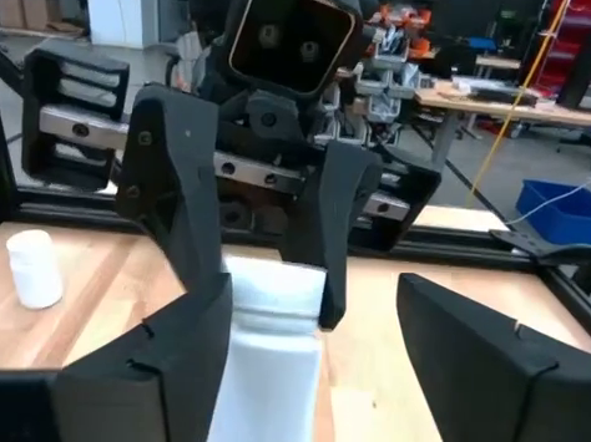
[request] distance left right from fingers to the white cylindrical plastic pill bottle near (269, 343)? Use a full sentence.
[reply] The arm's lateral step to align the jaws with the white cylindrical plastic pill bottle near (269, 343) is 1.2 centimeters left.
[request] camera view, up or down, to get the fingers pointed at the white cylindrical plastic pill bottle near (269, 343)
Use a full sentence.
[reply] For the jaws to point directly at the white cylindrical plastic pill bottle near (269, 343), the camera frame direction is down.
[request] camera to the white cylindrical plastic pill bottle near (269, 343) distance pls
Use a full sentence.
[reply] The white cylindrical plastic pill bottle near (269, 343) lies at roughly 11.3 centimeters from the camera.
